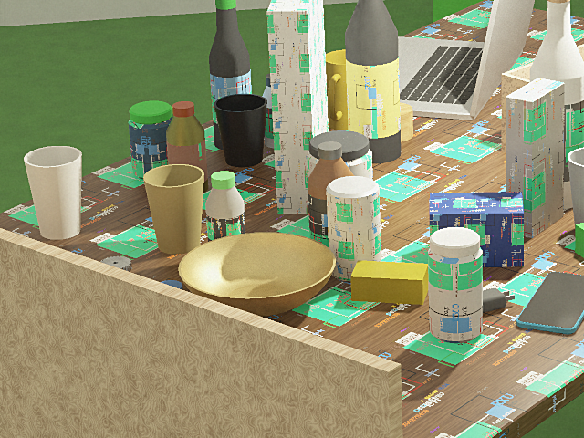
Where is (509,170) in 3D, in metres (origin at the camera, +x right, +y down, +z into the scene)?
(0.284, -0.064, 2.551)

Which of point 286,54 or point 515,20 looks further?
point 515,20

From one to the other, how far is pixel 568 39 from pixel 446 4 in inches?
123.06

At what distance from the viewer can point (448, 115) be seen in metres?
2.982

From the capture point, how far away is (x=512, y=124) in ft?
8.276

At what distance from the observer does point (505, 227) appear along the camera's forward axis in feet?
8.102

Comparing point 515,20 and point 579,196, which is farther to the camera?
point 515,20

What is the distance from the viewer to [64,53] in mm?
5703

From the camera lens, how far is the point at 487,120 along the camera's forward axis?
2.973 meters

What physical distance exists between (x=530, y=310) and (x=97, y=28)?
146.35 inches

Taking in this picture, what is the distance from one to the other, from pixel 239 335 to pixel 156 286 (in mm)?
128

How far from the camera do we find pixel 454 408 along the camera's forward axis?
7.096 ft

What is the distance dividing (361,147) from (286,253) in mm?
188

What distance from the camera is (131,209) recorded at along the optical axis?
272.1 cm

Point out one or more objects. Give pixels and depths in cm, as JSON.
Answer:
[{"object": "cup", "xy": [175, 206], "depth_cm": 253.9}, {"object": "box", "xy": [537, 151], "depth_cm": 253.0}]

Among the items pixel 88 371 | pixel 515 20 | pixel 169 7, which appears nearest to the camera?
pixel 88 371

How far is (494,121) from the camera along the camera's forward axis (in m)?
2.968

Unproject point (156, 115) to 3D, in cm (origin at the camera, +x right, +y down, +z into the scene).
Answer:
(-19.2, -14.7, 277.3)
